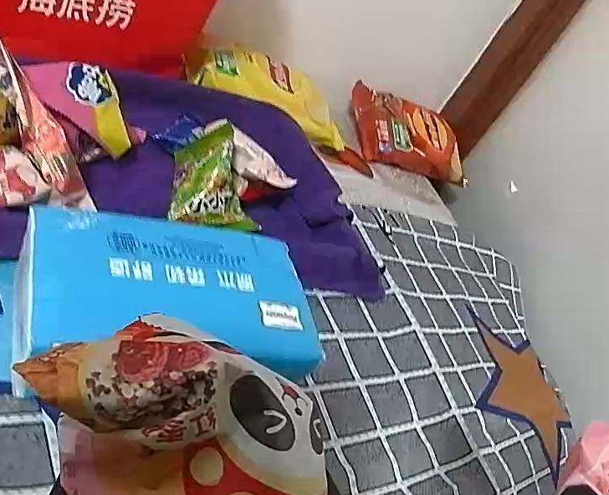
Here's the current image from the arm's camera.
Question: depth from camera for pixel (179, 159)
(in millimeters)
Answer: 394 mm

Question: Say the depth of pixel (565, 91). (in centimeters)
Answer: 65.5 cm

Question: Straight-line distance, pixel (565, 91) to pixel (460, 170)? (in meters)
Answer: 0.207 m

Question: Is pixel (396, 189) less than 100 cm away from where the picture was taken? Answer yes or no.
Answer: yes

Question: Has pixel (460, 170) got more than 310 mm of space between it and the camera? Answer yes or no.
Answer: yes

